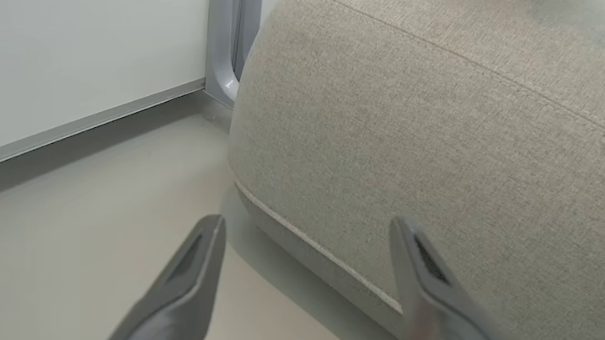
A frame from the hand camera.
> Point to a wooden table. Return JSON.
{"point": null}
> Range to the surface at (551, 328), in cm? Return JSON.
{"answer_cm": 29.1}
> distance from camera to the seat at (514, 129), in cm? Return JSON.
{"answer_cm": 28.1}
